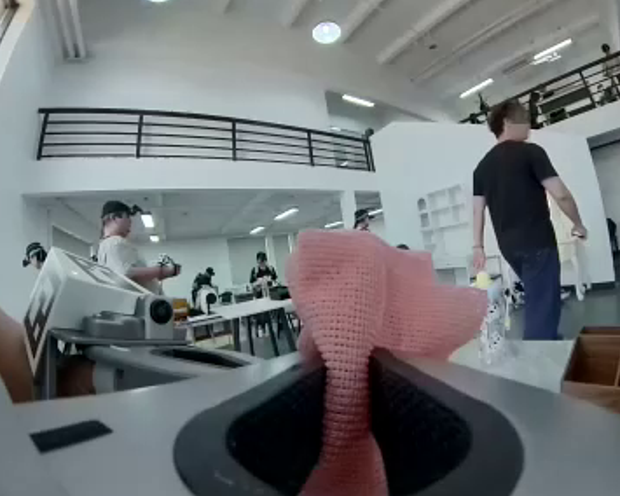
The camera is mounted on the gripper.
What distance separates pixel (226, 75) from the camera? [m] 4.10
What is the true 3D distance from the cloth at (351, 330) to pixel (460, 261)? [m]
It may not be in the frame, in which case answer "absent". 4.54
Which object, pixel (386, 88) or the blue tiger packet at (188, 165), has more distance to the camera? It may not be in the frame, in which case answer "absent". absent
